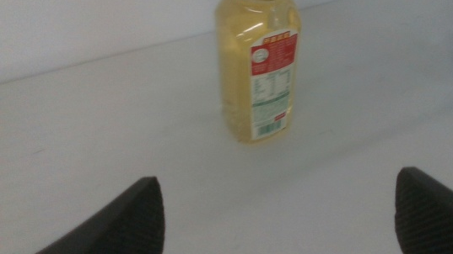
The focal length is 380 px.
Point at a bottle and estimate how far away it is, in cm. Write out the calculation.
Location: (257, 15)
Edge pixels: (218, 47), (297, 47)
Apparent size = 297 - 218 = 79 px
Real size: about 6.4 cm
Depth = focal length * real size / apparent size = 380 * 6.4 / 79 = 30.8 cm
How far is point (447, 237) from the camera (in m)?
0.09
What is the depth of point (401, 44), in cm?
50.3
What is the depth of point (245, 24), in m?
0.28
